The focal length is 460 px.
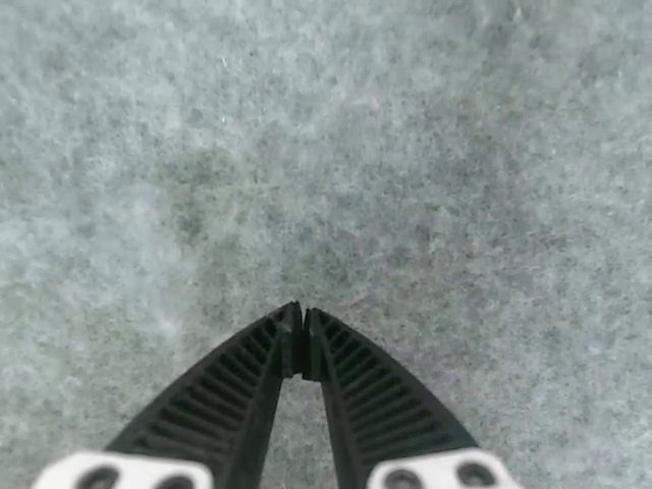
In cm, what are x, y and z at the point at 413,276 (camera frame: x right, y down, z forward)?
(2.7, 1.1, 13.6)

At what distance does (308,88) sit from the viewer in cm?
12.6

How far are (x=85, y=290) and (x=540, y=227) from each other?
13.1 centimetres

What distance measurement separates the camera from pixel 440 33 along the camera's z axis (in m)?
0.128

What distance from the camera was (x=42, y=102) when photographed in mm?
119

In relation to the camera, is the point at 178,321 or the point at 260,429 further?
the point at 178,321

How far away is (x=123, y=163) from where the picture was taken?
12.3 cm

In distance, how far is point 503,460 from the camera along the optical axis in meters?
0.146

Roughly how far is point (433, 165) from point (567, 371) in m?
0.078

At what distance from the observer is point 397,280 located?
135 mm

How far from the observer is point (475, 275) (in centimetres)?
13.8

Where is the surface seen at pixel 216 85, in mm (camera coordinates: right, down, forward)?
(-28, -41, 123)

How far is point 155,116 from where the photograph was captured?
0.401 feet

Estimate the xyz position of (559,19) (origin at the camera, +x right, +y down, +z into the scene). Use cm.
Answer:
(6.8, -6.3, 13.2)

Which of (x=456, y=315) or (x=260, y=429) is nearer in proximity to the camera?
(x=260, y=429)

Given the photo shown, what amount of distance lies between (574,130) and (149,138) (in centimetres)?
12.1

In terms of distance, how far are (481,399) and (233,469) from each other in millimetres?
92

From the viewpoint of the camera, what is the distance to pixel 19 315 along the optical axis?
124mm

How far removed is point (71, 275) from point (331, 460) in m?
0.092

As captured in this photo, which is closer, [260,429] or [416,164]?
[260,429]
